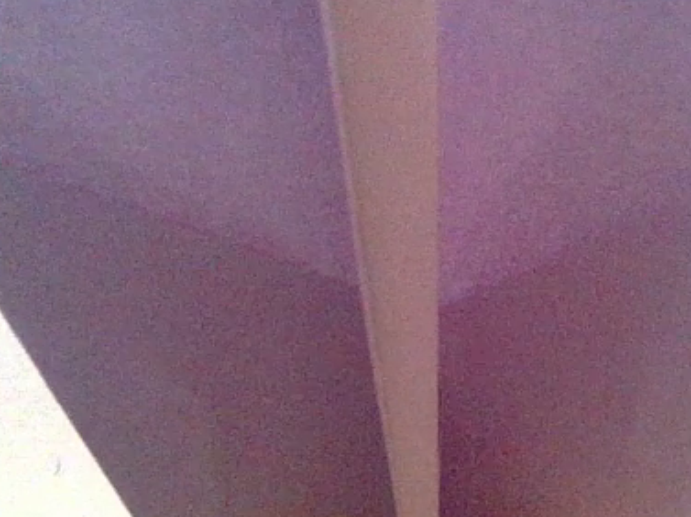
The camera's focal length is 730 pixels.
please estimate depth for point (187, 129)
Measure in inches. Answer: 4 inches
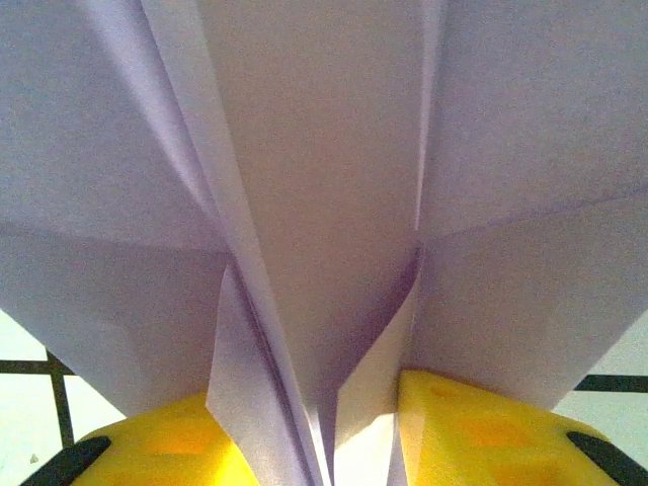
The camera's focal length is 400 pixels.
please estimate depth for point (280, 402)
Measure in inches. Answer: 4 inches
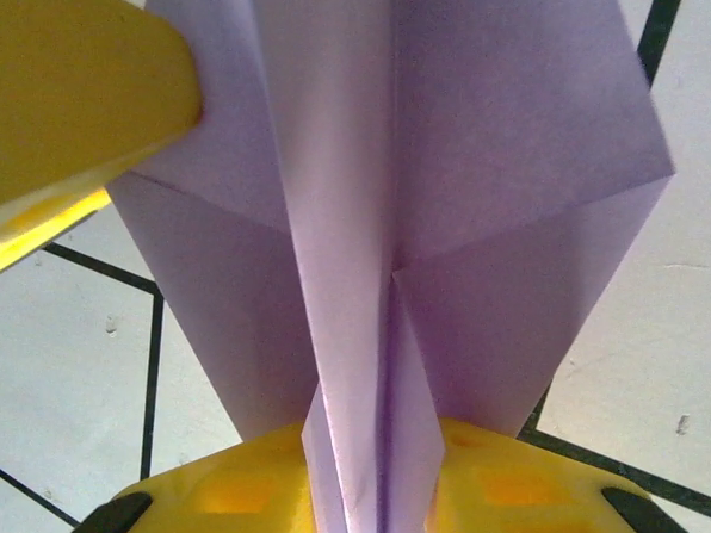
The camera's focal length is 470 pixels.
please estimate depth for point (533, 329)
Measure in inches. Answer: 3 inches
